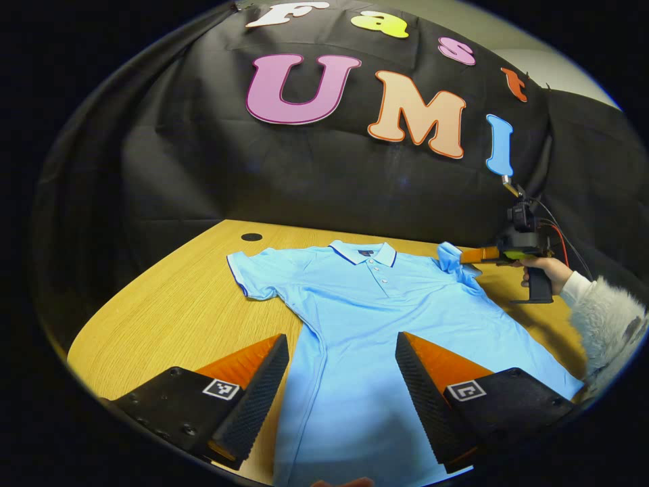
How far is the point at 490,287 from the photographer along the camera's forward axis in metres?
0.367

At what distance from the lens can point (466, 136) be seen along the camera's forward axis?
0.515 meters

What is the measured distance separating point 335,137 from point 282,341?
573 mm

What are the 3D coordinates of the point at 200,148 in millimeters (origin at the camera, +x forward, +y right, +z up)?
(516, -382, 324)

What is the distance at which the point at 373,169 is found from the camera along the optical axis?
1.868ft

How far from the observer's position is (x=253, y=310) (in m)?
0.261

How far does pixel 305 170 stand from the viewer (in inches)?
22.44

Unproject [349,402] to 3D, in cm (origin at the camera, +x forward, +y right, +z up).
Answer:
(14.2, 1.7, -15.9)

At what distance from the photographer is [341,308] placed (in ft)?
0.934

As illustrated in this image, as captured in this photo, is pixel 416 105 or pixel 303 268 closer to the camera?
pixel 303 268

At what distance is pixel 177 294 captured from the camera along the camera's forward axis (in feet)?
0.846

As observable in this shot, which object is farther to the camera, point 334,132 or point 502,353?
point 334,132

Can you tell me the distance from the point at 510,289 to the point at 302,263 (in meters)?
0.485

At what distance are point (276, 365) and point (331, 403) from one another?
0.086 m

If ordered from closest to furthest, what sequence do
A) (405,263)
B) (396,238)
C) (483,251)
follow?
1. (483,251)
2. (405,263)
3. (396,238)

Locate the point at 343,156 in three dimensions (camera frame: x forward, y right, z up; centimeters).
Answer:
(55.5, 4.7, 27.4)

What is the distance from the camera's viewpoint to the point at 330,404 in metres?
0.139

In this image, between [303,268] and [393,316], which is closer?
[393,316]

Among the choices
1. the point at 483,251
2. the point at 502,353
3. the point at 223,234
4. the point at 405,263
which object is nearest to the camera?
the point at 502,353

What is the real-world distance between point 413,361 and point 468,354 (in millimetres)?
175

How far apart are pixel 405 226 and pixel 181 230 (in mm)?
714

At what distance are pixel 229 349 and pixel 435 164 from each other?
70.2 cm

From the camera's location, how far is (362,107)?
48.9cm
